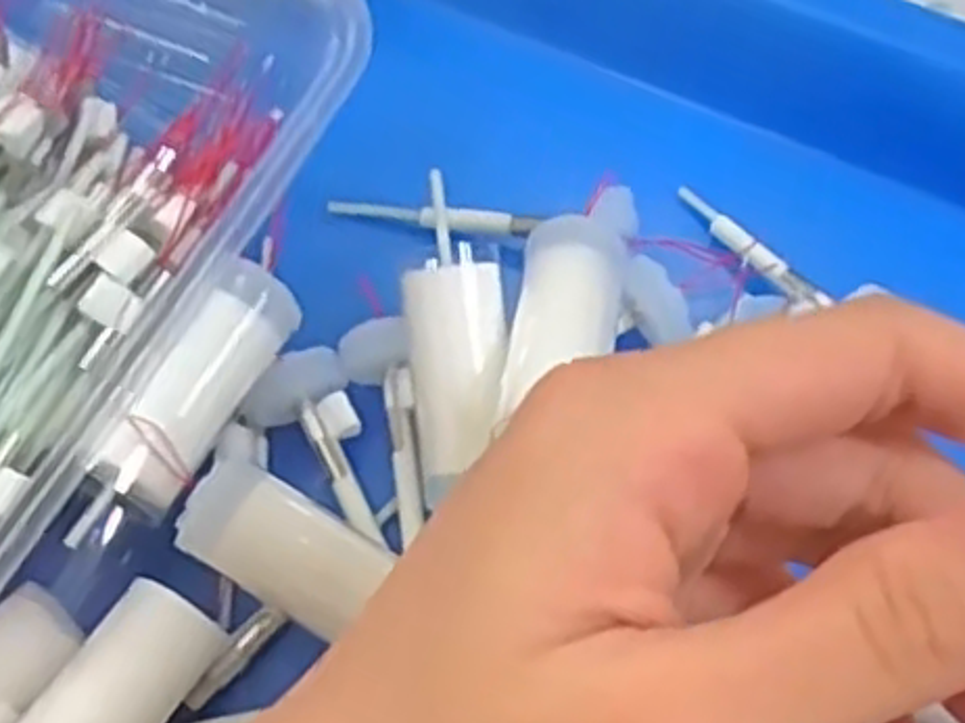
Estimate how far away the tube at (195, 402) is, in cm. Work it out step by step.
Edges: (274, 276), (120, 495)
Actual span ≈ 5.0 cm
Span in the image = √((274 − 120)² + (495 − 276)²) = 268 px
Focal length ≈ 1220 px
Distance = focal length × actual span ÷ span in the image = 1220 × 5.0 ÷ 268 = 22.8 cm
